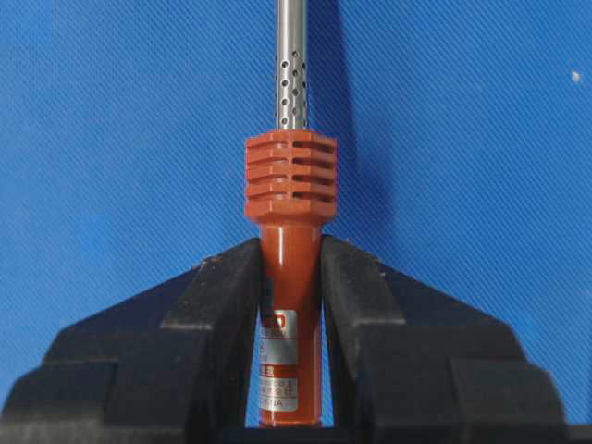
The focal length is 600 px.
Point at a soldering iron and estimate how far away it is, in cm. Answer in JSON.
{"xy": [289, 268], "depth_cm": 15.3}
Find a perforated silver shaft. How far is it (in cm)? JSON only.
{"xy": [291, 65], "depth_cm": 15.8}
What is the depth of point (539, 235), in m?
0.18
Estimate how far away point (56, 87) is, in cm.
18.1
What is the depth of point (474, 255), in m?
0.18
